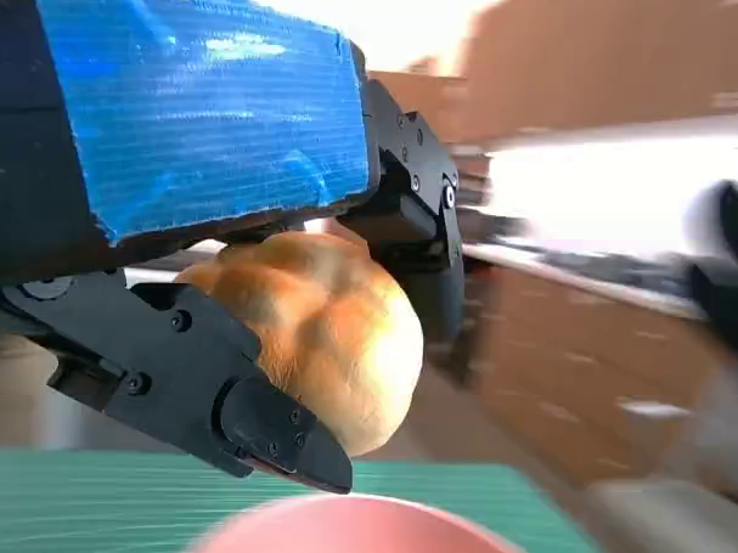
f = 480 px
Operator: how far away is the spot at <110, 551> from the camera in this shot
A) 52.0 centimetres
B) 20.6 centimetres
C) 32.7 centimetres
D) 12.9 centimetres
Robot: C
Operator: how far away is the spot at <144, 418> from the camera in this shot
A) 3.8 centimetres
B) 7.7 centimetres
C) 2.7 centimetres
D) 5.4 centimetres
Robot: B
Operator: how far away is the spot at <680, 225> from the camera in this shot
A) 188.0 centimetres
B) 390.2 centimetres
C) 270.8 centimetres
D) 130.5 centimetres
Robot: A
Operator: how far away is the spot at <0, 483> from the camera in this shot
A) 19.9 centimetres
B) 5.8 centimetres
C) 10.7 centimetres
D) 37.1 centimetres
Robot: D
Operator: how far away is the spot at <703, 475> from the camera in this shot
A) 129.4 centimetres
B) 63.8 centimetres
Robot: A
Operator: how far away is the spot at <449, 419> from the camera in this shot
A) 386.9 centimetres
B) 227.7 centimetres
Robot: B
